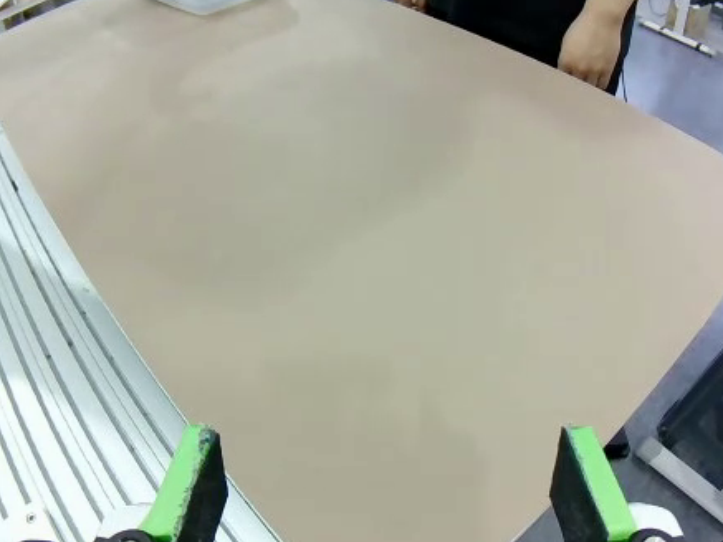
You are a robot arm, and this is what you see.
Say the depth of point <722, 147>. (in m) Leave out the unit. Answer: 2.112
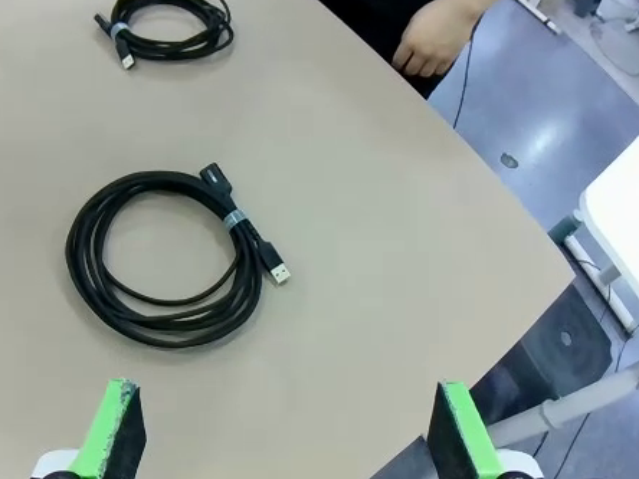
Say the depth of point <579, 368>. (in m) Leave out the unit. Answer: 1.051
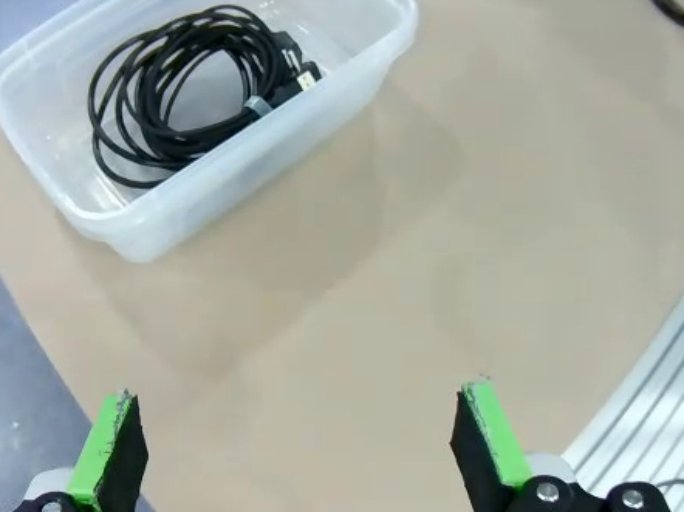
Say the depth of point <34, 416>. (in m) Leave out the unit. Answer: 1.172
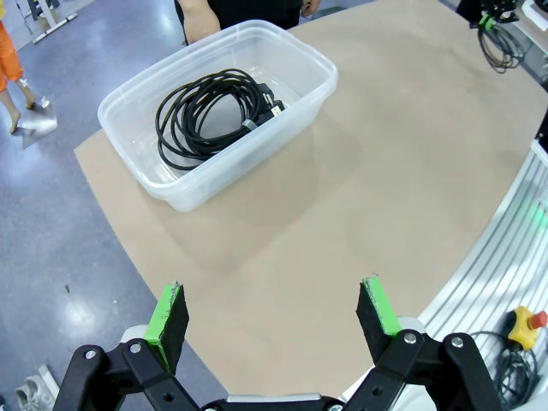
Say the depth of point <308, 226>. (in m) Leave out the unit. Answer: 0.456
